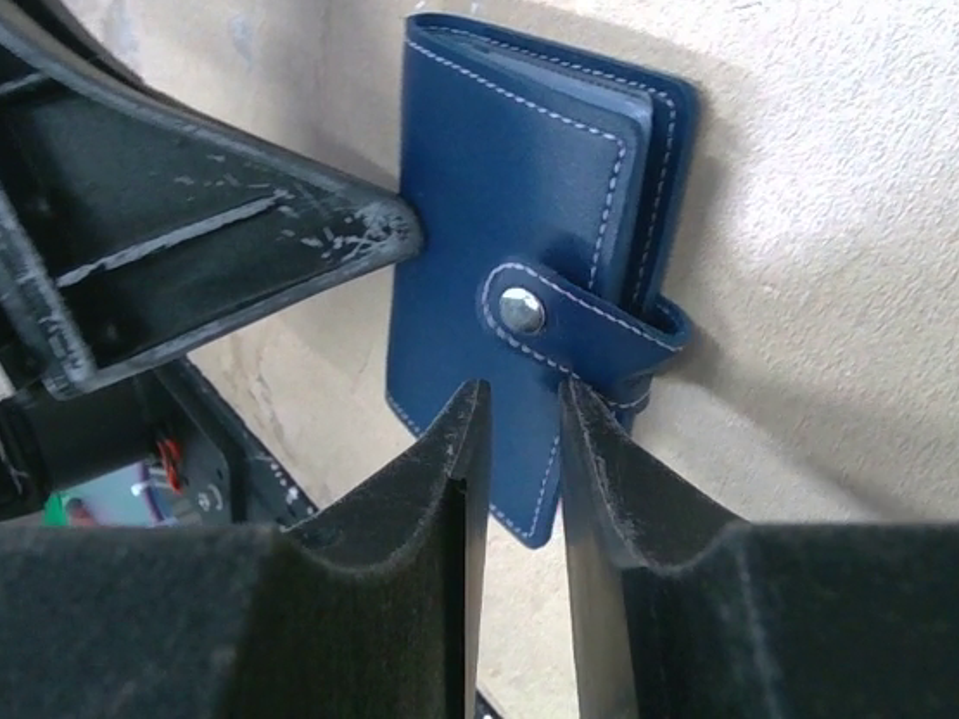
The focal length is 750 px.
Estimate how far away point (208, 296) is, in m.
0.17
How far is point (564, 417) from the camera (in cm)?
14.8
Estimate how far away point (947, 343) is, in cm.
11.8
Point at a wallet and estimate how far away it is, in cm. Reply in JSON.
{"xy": [546, 130], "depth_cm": 14.4}
